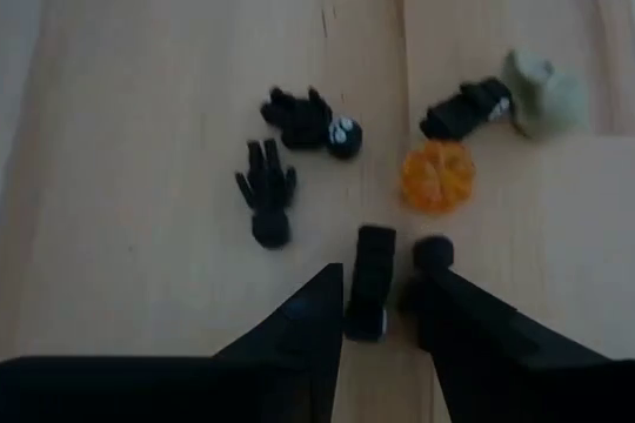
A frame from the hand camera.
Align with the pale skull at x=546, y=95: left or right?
right

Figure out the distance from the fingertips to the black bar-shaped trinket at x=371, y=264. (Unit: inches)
0.3

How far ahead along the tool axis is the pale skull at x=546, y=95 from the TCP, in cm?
3.5

